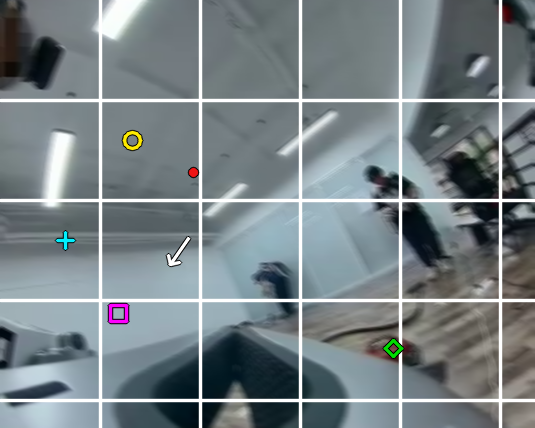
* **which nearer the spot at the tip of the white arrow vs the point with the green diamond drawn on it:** the point with the green diamond drawn on it
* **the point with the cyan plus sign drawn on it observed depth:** 2.08 meters
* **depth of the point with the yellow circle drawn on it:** 2.78 meters
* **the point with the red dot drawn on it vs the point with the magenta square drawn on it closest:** the point with the magenta square drawn on it
